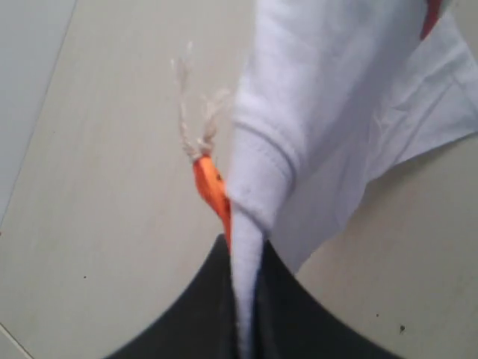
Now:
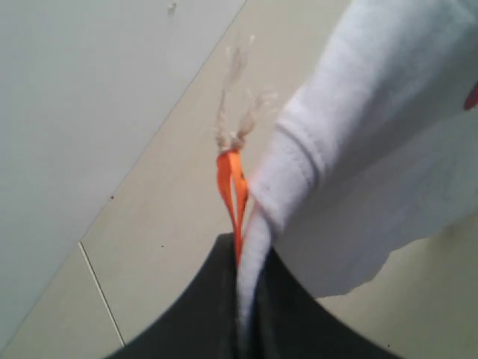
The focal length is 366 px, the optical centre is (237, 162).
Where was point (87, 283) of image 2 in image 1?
[5, 346]
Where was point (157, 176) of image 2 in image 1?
[49, 194]
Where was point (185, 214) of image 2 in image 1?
[102, 230]
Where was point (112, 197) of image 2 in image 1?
[0, 233]
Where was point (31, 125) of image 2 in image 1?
out of view
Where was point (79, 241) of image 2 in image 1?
out of view
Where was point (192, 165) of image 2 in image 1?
[91, 169]
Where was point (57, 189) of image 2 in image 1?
out of view
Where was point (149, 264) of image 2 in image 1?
[75, 302]
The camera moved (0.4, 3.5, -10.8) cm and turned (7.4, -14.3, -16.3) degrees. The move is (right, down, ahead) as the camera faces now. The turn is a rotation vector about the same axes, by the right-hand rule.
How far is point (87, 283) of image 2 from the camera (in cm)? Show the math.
Same point in image 1: (5, 346)
Lens distortion: small
Corrected for the turn = (5, 346) rotated by (-7.4, 14.3, 16.3) degrees = (64, 322)
Parallax in y = 322 - 283 = 39 px
Pixels from centre = 322 - 162 = 160 px
Depth = (focal length × move down - pixels from centre × move ahead) / parallax = (366 × 3.5 - 160 × (-10.8)) / 39 = (1281 - (-1728)) / 39 = 3009 / 39 = 77.2 cm
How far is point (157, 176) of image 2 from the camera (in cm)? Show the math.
Same point in image 1: (49, 194)
Lens distortion: small
Corrected for the turn = (49, 194) rotated by (-7.4, 14.3, 16.3) degrees = (143, 199)
Parallax in y = 199 - 176 = 23 px
Pixels from centre = 199 - 162 = 37 px
Depth = (focal length × move down - pixels from centre × move ahead) / parallax = (366 × 3.5 - 37 × (-10.8)) / 23 = (1281 - (-399.6)) / 23 = 1680.6 / 23 = 73.1 cm
